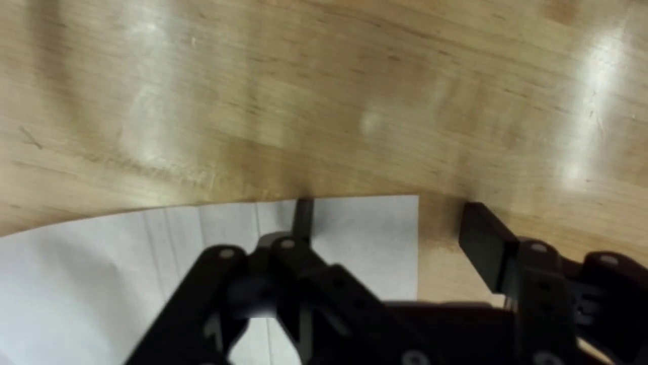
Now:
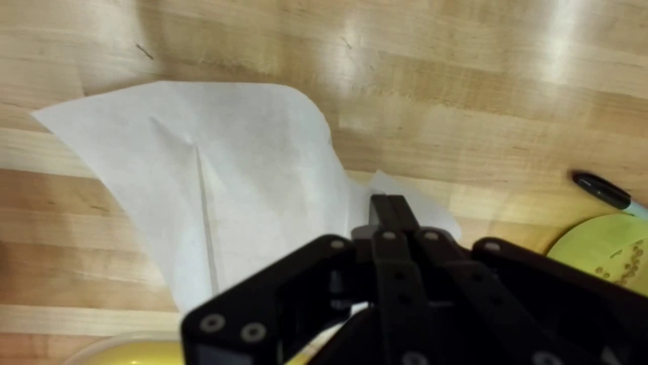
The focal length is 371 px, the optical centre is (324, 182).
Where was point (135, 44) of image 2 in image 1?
[21, 127]
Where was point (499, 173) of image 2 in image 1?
hidden
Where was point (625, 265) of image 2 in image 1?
out of view
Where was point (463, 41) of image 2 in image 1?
[478, 168]
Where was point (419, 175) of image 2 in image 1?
hidden
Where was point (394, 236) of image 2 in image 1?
on the gripper
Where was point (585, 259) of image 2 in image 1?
out of view
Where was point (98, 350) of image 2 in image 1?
out of view
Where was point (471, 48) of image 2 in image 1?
[488, 178]
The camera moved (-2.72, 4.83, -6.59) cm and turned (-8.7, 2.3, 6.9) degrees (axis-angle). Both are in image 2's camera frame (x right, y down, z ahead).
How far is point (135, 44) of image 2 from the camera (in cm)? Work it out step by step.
Match in image 1: (21, 127)
Lens distortion: small
With the camera's turn undone = (21, 127) rotated by (8.7, -2.3, -6.9) degrees = (-22, 106)
Parallax in x = -22 − 135 = -157 px
Pixels from centre = -22 − 324 = -346 px
Depth = (focal length × move right − pixels from centre × move ahead) / parallax = (371 × (-2.72) − (-346) × (-6.59)) / (-157) = (-1009.12 − 2280.14) / (-157) = -3289.26 / (-157) = 21.0 cm
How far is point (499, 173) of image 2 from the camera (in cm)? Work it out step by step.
Match in image 1: hidden, so can't triangulate
Depth ≈ 26.9 cm
